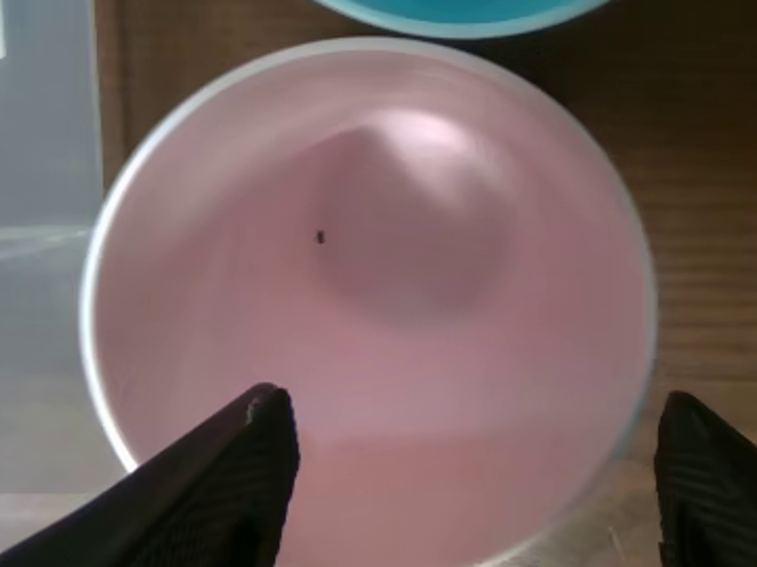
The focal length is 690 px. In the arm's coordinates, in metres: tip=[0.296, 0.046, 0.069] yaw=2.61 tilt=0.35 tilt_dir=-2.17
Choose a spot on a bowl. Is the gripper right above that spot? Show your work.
Bowl: pixel (369, 248)
Spot straight below the gripper: (459, 317)
Gap right in the picture: about -0.023 m
Gap up in the picture: about 0.017 m
Picture right, in the arm's axes = (cos(yaw), sin(yaw)) = (cos(2.61), sin(2.61)) = (-0.862, 0.507)
Picture up, in the arm's axes = (-sin(yaw), cos(yaw)) = (-0.507, -0.862)
Move = gap right * picture right + gap up * picture up = -0.023 * (-0.862, 0.507) + 0.017 * (-0.507, -0.862) = (0.011, -0.026) m
Target = tip + move = (0.296, 0.046) + (0.011, -0.026) = (0.307, 0.020) m
Distance to move = sqrt(0.011^2 + (-0.026)^2) = 0.028 m
Lined up (within 0.02 m)? 0.028 >= 0.02, so no
